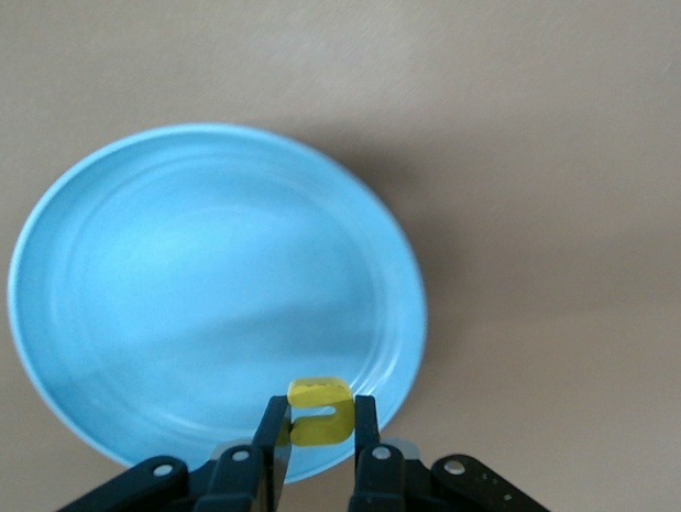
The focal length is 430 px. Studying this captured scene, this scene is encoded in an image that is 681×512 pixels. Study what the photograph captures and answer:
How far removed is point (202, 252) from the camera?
0.210 metres

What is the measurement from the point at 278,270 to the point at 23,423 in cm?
17.6

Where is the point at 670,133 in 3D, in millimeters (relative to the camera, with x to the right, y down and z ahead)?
(165, -61, 209)

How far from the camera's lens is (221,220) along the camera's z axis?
0.206 metres

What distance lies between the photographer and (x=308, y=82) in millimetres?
194

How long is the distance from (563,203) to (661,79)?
71mm

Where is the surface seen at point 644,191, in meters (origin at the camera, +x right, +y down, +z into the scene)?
(0.158, -0.034, 0.217)

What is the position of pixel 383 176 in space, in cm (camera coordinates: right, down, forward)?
(2.1, -3.9, 20.9)

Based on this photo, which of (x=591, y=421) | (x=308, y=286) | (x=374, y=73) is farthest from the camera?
(x=591, y=421)

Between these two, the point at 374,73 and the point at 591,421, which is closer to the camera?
the point at 374,73

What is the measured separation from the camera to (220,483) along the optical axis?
101 millimetres

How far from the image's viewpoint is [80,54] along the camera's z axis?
186 mm

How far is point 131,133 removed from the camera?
198 mm

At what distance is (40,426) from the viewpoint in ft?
0.801

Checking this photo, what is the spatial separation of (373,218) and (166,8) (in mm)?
126

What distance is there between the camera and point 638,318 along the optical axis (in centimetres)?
24.1

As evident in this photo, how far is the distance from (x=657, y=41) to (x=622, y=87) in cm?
2.3

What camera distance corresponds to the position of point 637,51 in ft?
0.642

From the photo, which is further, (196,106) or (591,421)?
(591,421)

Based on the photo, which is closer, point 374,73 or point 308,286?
point 374,73

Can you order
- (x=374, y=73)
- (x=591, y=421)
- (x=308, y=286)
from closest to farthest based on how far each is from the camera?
(x=374, y=73)
(x=308, y=286)
(x=591, y=421)

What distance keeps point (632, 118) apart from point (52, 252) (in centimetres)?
28.5

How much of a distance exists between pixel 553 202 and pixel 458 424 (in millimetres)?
142
